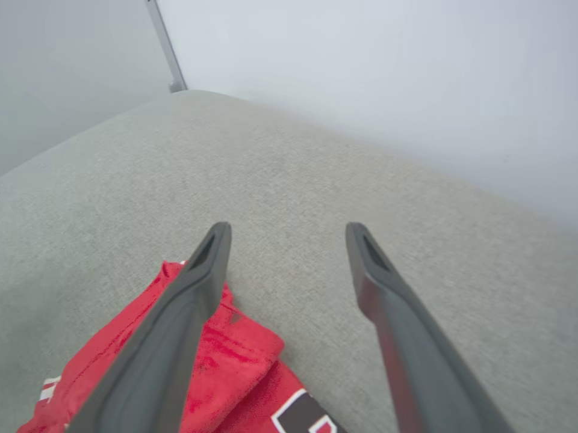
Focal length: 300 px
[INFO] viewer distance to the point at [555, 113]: 377 millimetres
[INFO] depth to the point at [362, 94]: 561 millimetres
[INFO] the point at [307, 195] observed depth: 336 millimetres
